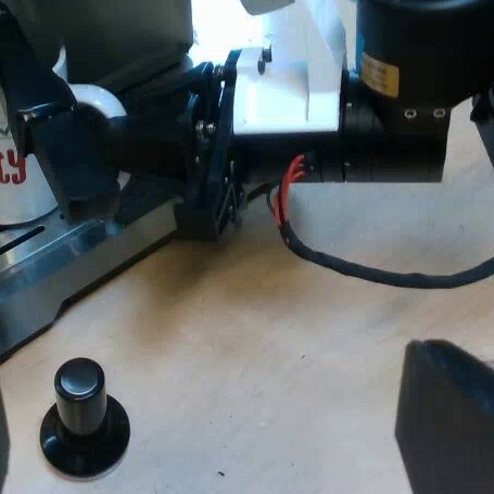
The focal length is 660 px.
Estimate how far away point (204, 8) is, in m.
0.692
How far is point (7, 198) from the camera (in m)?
0.381
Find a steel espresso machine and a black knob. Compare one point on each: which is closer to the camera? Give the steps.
Steel espresso machine: pixel (127, 15), depth: about 47.9 cm
Black knob: pixel (83, 417), depth: about 33.0 cm
Depths: 33.0 < 47.9
Closer to the camera: black knob
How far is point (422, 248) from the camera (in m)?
0.483
